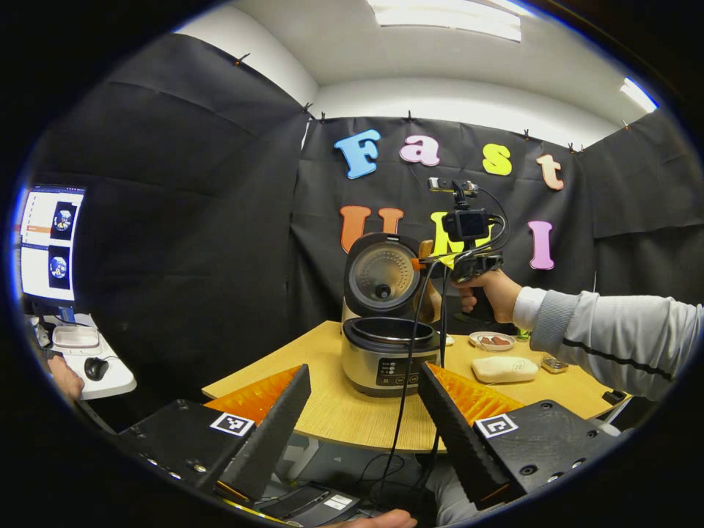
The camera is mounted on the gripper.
**depth from camera for the desk at column 339, row 418
I need it in mm.**
364 mm

**What's the distance from my viewpoint to the spot at pixel column 493, row 153? I need it in mm.**
1076 mm

**does the spot at pixel column 375, row 369 sit closer to the lens than the spot at pixel column 313, row 298 does
Return a boolean.**
true

**nearer the camera? the spot at pixel column 397, row 416 or the spot at pixel column 353, row 237**
the spot at pixel column 397, row 416

**camera to the spot at pixel column 478, row 133 distance pls
I need it in mm.**
1089 mm

**Work out how far the spot at pixel column 419, row 170 is from the camera's viewpoint. I need it in mm.**
1185 mm

